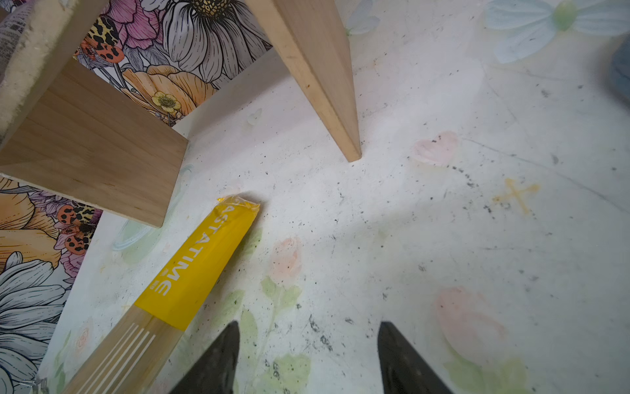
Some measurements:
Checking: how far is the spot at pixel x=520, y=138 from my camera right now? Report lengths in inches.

6.5 in, roughly.

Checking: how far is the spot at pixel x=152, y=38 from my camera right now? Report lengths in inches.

17.8 in, roughly.

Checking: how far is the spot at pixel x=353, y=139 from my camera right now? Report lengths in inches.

8.7 in, roughly.

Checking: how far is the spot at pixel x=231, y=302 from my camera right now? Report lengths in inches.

10.1 in, roughly.

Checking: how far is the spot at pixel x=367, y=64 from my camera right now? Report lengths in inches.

11.1 in, roughly.

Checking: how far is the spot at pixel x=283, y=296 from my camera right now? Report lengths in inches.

8.7 in, roughly.

